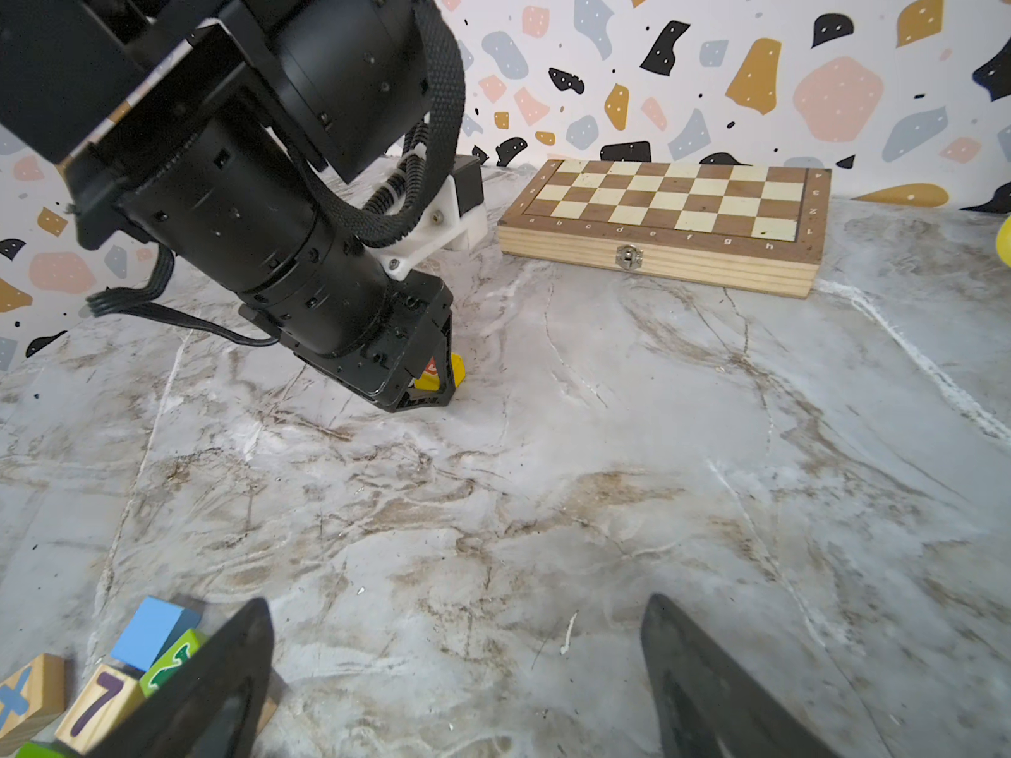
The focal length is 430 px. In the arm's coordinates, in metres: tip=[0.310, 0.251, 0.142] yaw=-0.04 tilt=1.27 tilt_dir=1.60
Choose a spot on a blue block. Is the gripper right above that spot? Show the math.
Blue block: pixel (162, 619)
Where the gripper would land: (520, 725)
Offset right in the image ≈ -0.189 m
Offset up in the image ≈ 0.043 m
Image right, in the arm's axes = (cos(yaw), sin(yaw)) = (cos(-0.04), sin(-0.04)) = (0.999, -0.040)
Image up, in the arm's axes = (-sin(yaw), cos(yaw)) = (0.040, 0.999)
Move = offset right * image right + offset up * image up = -0.189 * (0.999, -0.040) + 0.043 * (0.040, 0.999) = (-0.187, 0.051) m
New position = tip + move = (0.310, 0.251) + (-0.187, 0.051) = (0.123, 0.302) m
Distance to move = sqrt((-0.187)^2 + 0.051^2) = 0.194 m
Lined up (within 0.02 m)? 0.194 >= 0.02, so no
